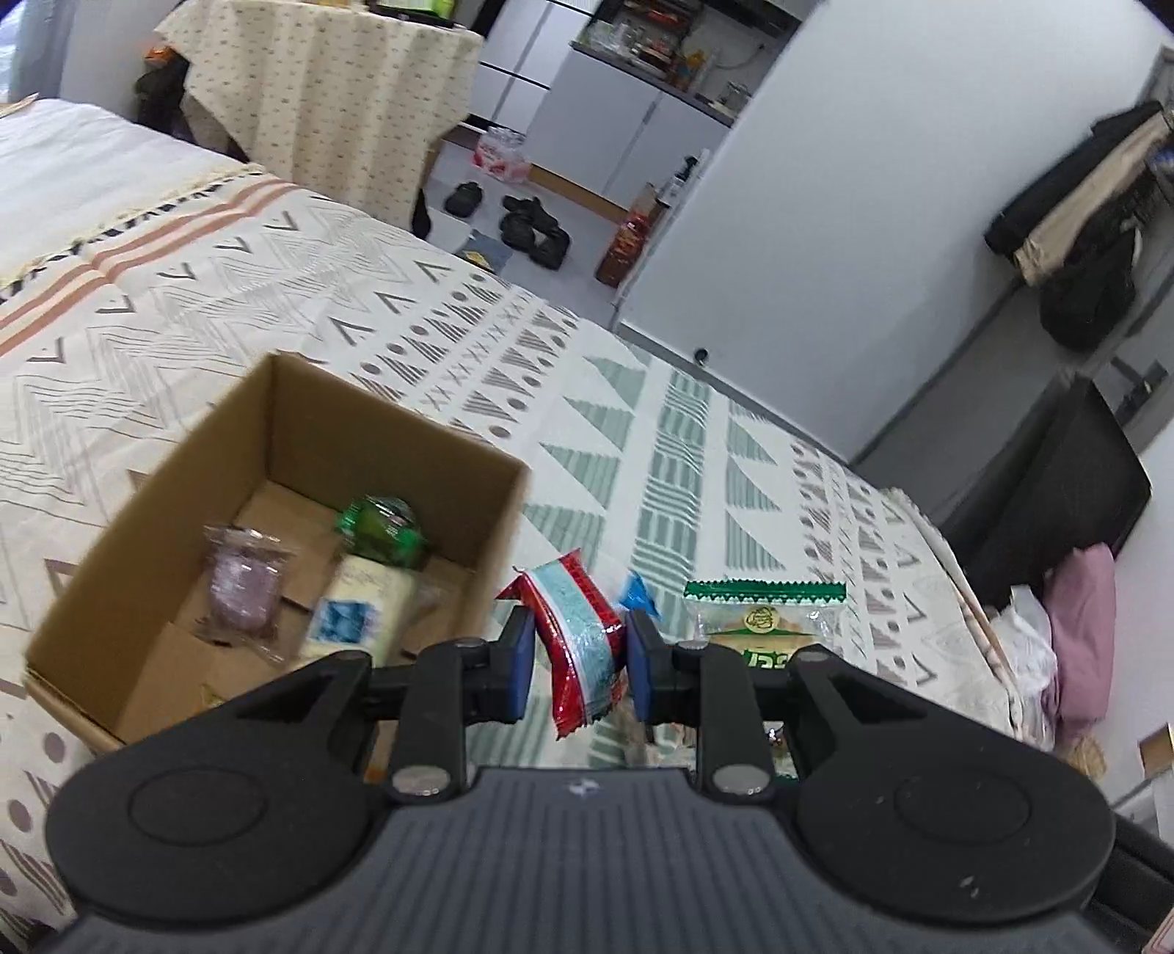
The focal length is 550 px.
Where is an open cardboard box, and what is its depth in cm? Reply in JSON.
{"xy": [293, 411], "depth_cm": 25.5}
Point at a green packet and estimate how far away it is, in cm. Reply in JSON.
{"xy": [381, 525], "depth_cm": 26.0}
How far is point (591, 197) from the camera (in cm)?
236.5
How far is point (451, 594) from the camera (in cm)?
29.5
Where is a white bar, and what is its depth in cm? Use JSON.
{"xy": [359, 605], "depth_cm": 23.6}
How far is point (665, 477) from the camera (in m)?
0.49
